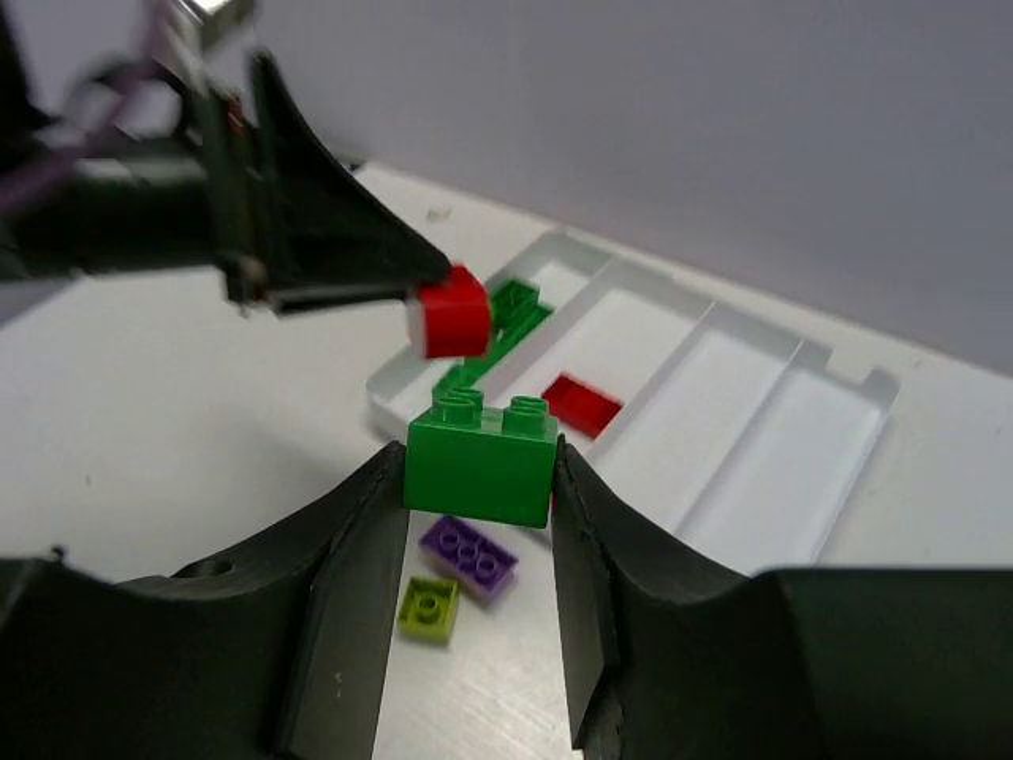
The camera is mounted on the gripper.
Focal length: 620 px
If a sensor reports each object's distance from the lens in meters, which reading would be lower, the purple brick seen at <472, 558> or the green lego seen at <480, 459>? The green lego.
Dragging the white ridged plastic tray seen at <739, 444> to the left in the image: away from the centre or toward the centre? Toward the centre.
